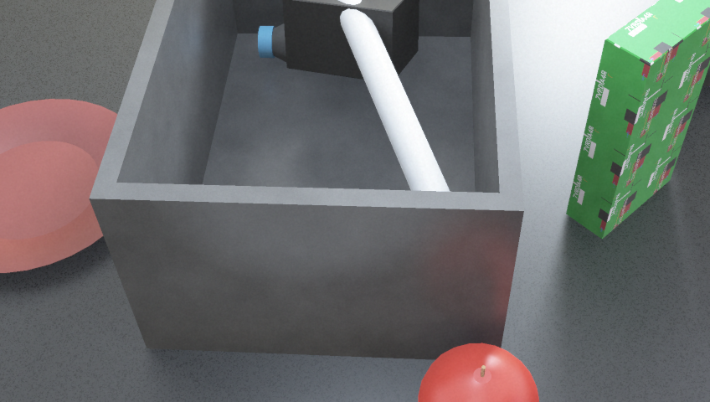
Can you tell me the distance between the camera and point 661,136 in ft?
2.256

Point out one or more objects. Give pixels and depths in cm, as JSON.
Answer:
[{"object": "box", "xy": [640, 111], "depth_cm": 62.5}]

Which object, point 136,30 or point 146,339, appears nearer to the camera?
point 146,339

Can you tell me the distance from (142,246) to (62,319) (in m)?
0.158

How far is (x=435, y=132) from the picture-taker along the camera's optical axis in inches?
31.87

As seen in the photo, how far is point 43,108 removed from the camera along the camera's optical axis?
0.831 meters

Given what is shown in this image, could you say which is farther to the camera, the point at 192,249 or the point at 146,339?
the point at 146,339

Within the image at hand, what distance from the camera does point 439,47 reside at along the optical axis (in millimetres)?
887

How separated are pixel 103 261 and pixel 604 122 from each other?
404mm

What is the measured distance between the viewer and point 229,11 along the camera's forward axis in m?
0.870

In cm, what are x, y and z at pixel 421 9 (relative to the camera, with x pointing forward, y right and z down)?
(87.4, 6.4, -18.5)

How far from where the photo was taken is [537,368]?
2.145ft

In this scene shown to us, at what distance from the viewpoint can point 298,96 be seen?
0.846 m

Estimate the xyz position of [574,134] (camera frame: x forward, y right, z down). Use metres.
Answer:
(0.807, 0.196, -0.059)

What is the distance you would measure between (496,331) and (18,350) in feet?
1.161

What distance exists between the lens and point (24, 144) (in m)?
0.815

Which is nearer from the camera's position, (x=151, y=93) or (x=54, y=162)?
(x=151, y=93)

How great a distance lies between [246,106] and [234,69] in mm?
55
